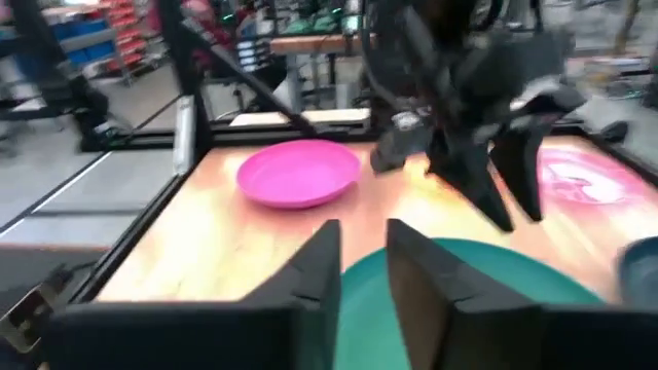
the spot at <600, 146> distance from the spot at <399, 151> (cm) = 51.0
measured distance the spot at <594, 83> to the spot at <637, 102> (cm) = 45.5
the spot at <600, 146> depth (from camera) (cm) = 56.1
